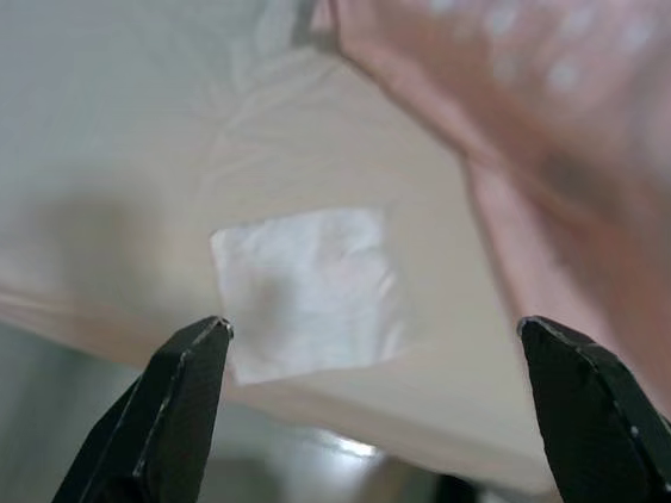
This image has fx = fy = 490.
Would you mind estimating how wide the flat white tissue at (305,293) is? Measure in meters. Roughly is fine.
The flat white tissue at (305,293): about 0.10 meters.
